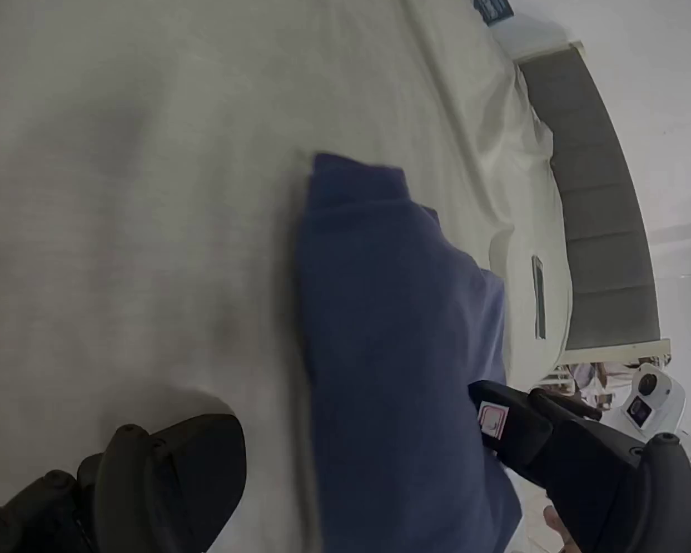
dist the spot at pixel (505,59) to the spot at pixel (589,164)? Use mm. 435 millimetres
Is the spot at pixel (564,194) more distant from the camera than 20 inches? yes
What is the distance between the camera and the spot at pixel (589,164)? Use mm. 744 millimetres
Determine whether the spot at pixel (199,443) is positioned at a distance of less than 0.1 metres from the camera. yes
